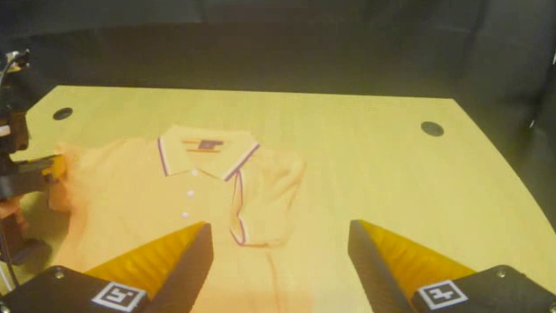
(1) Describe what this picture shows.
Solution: A wrist or gripper camera view of a light orange polo shirt on a yellowish table, with gripper fingers at the bottom and another robot arm at the left edge.
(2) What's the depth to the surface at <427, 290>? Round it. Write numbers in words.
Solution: eight centimetres
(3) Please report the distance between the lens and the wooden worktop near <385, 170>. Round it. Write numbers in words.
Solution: forty-five centimetres
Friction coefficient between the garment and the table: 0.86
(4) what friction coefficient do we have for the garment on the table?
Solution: 0.86
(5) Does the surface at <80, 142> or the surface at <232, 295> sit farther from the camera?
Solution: the surface at <80, 142>
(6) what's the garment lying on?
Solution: a pale yellowish tabletop
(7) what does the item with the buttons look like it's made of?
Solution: It looks like soft woven or knitted fabric.
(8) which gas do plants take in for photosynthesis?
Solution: carbon dioxide
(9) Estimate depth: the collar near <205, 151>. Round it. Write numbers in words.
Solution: forty-six centimetres
